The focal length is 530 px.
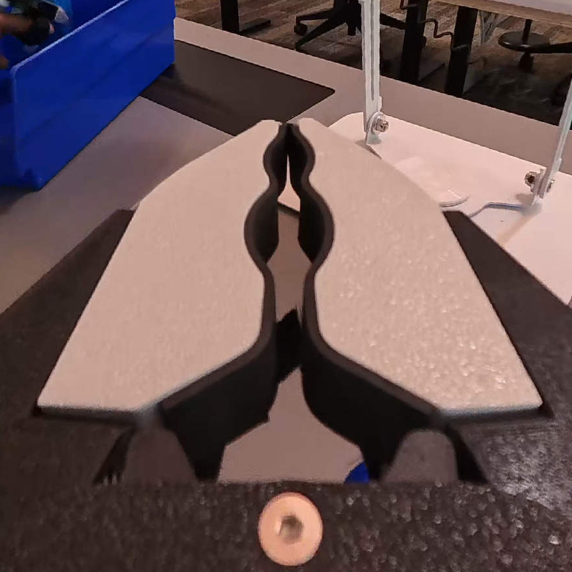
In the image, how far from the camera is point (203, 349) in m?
0.075

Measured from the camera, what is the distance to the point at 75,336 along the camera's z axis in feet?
0.251

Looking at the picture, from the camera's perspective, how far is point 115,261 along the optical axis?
8.6 centimetres

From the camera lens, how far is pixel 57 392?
71 millimetres

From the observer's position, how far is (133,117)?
1.566 feet

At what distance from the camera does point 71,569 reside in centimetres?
5.5

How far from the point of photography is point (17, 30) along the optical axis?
0.450 meters

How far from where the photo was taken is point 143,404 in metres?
0.070
